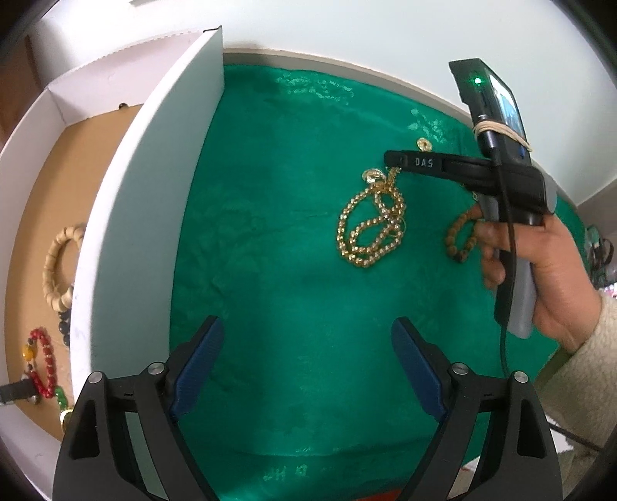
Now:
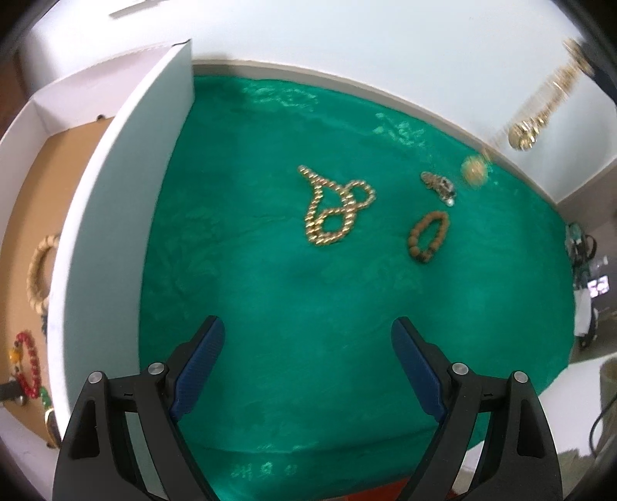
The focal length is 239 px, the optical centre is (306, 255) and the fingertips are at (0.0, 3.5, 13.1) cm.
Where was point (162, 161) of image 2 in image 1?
[193, 153]
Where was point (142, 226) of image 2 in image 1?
[173, 220]
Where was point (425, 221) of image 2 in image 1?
[461, 220]
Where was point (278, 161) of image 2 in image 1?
[316, 155]
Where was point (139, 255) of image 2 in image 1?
[170, 251]
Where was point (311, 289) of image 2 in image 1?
[354, 288]
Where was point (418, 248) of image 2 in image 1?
[456, 248]
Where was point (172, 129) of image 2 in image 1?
[202, 120]
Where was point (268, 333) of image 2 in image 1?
[312, 333]
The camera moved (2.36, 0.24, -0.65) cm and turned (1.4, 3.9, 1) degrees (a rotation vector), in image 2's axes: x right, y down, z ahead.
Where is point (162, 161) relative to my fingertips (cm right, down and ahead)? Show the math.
Same point in image 1: (193, 153)
Lens distortion: too large to triangulate
Estimated depth: about 19.1 cm
Right of the camera: about -14.1 cm
Down from the camera: about -9.3 cm
From the fingertips = (right, down, depth) - fingertips = (-14.1, -9.3, 19.1) - (0.0, 3.5, 13.1) = (-14.1, -12.8, 6.0) cm
Is that point where the fingertips would close? no
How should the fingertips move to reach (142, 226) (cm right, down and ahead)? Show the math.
Same point in image 1: (173, 220)
Lens distortion: too large to triangulate
Estimated depth: about 16.4 cm
Right of the camera: about -13.7 cm
Down from the camera: about -2.4 cm
From the fingertips = (right, down, depth) - fingertips = (-13.7, -2.4, 16.4) - (0.0, 3.5, 13.1) = (-13.7, -5.9, 3.3) cm
Is that point where the fingertips would close? no
